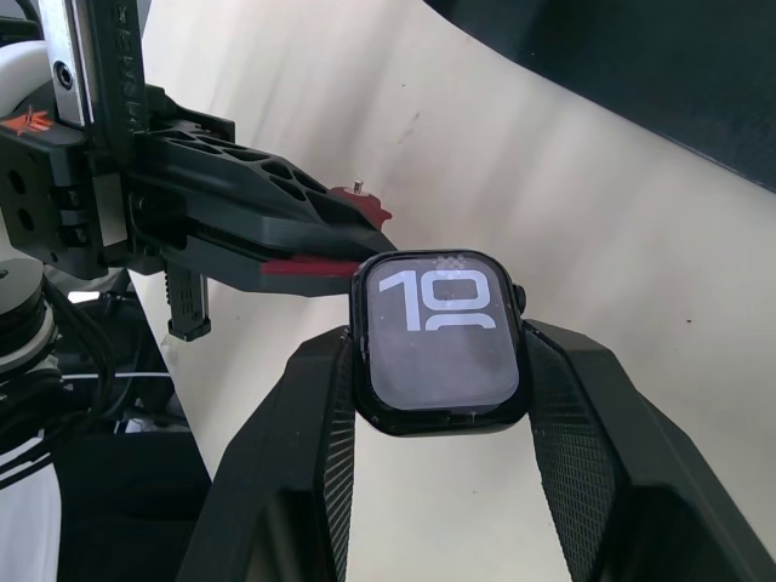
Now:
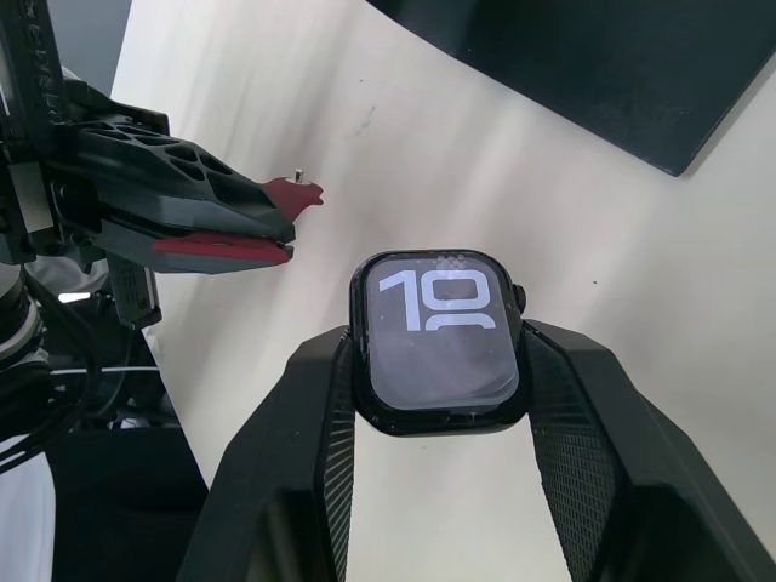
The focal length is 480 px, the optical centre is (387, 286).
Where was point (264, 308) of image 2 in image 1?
[292, 319]
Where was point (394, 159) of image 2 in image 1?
[445, 167]
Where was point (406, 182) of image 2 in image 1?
[459, 193]
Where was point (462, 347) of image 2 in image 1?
moved
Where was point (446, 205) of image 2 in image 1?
[506, 220]
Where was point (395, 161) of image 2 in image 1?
[446, 170]
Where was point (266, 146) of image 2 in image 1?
[297, 147]
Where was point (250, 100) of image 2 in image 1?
[280, 98]
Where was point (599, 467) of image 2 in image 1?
on the gripper
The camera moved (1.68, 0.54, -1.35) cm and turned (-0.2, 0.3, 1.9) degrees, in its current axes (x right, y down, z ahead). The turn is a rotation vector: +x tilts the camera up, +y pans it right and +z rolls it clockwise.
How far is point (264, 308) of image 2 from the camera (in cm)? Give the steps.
Same point in image 1: (292, 319)
Lens distortion: small
With the camera's turn undone = (292, 319) rotated by (0.2, -0.3, -1.9) degrees = (291, 321)
Shift in x = 291 − 264 = 27 px
Pixels from centre = 291 − 387 = -96 px
Depth = (focal length × move right − pixels from centre × move ahead) ÷ shift = (480 × 1.68 − (-96) × (-1.35)) ÷ 27 = (806.4 − 129.6) ÷ 27 = 676.8 ÷ 27 = 25.1 cm
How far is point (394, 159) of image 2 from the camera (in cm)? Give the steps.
Same point in image 1: (445, 167)
Lens distortion: small
With the camera's turn undone = (445, 167) rotated by (0.2, -0.3, -1.9) degrees = (438, 163)
Shift in x = 438 − 394 = 44 px
Pixels from centre = 438 − 387 = 51 px
Depth = (focal length × move right − pixels from centre × move ahead) ÷ shift = (480 × 1.68 − 51 × (-1.35)) ÷ 44 = (806.4 − (-68.85)) ÷ 44 = 875.25 ÷ 44 = 19.9 cm
